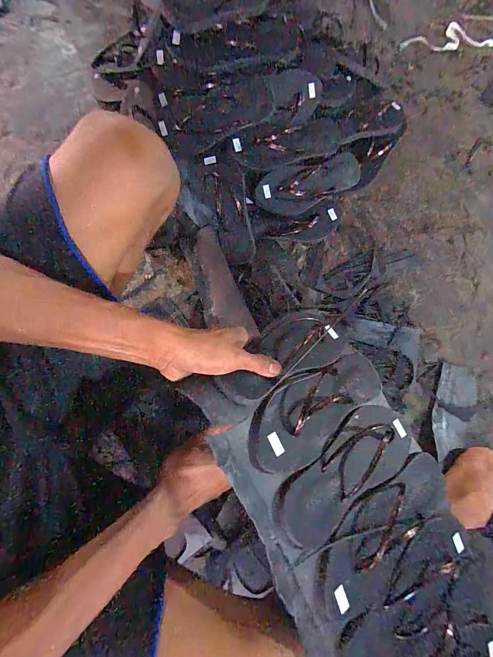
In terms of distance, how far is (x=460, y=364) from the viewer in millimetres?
587

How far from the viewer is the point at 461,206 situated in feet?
2.268

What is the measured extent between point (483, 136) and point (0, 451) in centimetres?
109.6

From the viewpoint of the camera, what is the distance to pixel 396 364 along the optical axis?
59.3 cm

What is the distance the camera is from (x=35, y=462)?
34.6 cm

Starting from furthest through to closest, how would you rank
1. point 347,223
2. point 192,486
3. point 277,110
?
point 347,223 > point 277,110 > point 192,486

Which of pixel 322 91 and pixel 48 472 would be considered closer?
pixel 48 472

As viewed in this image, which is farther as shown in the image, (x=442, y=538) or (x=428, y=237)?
(x=428, y=237)

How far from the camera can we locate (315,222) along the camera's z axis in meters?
0.674

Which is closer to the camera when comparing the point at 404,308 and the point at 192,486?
the point at 192,486

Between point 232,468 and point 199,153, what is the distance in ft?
1.849

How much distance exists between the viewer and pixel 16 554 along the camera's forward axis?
12.36 inches

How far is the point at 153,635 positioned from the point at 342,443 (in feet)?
0.911

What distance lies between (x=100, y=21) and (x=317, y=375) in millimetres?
1166

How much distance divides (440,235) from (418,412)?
383 millimetres

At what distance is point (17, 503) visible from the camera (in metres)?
0.330

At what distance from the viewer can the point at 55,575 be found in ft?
1.030

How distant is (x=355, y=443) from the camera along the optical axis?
40.3 centimetres

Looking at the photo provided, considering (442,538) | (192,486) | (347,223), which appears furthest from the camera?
(347,223)

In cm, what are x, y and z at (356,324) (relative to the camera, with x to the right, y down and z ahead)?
(21.6, -1.0, 61.8)

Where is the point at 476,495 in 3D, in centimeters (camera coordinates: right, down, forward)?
(34.3, 24.7, 47.3)

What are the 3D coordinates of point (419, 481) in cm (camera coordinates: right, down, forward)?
(23.5, 20.5, 43.2)

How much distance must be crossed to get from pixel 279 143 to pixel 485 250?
48.7cm
